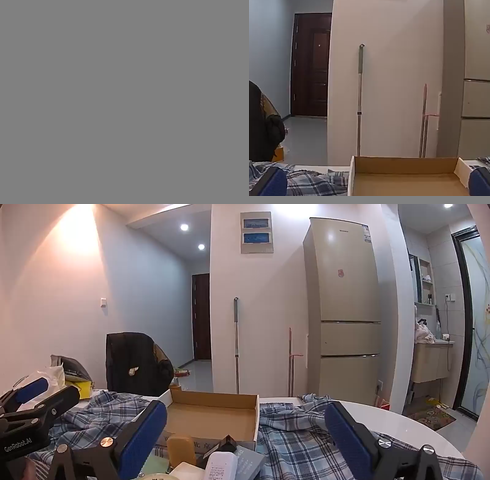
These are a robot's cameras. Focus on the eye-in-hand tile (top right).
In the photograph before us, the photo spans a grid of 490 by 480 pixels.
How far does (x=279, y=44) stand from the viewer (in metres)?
3.668

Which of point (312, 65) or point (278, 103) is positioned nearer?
point (278, 103)

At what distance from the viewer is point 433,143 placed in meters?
1.825

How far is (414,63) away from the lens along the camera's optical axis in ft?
5.838

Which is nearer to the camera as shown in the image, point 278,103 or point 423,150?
point 423,150

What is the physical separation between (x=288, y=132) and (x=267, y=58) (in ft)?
4.041

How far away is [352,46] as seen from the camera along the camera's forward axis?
69.46 inches

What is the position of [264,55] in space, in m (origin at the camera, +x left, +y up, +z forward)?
(1.629, 0.663, 3.115)

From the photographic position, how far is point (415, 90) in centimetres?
179.6

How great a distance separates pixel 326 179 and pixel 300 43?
170.70 inches

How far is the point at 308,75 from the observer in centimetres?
437.7

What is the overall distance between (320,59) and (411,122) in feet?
9.918

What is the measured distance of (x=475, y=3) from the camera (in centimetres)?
125.1

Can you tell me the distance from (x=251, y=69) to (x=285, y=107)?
1.594 metres

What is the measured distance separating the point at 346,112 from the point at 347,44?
0.555 meters

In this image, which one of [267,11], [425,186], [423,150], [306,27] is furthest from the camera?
[306,27]

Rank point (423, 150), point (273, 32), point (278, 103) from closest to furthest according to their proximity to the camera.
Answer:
point (423, 150), point (273, 32), point (278, 103)

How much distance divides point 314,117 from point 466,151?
11.553 feet

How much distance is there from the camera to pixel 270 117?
4.595 feet

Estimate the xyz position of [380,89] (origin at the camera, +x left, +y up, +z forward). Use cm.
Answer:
(-8.7, 7.0, 179.4)

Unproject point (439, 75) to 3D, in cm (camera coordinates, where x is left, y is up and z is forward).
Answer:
(-59.1, 19.6, 178.8)

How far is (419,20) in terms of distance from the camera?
174.9 centimetres

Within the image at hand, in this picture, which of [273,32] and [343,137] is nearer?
[343,137]
